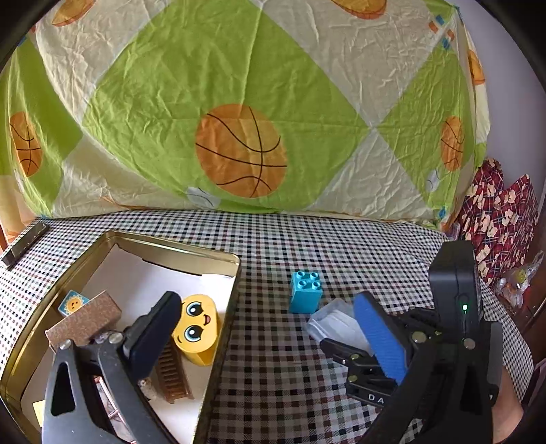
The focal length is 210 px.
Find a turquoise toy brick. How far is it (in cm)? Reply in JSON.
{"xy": [306, 284], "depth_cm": 21.3}
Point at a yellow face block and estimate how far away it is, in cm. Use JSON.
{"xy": [196, 332], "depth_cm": 15.1}
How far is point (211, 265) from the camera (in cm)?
23.5
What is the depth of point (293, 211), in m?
0.41
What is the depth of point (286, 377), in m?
0.16
